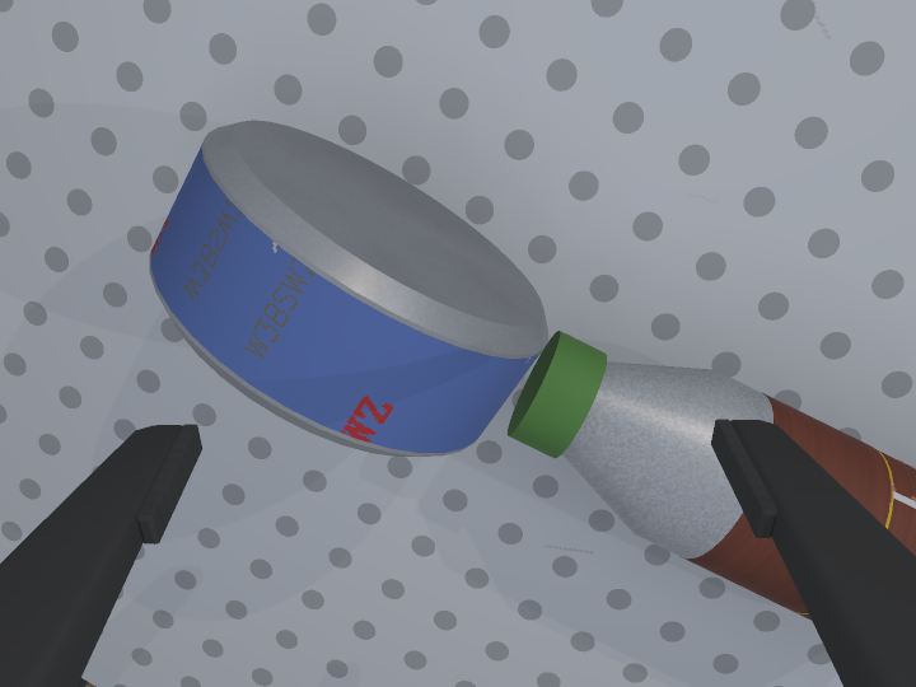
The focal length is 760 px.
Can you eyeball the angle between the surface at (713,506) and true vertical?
~89 deg.
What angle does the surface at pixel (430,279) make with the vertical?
~0 deg.
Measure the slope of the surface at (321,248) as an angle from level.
~46 deg.
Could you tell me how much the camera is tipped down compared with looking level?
~70 deg.
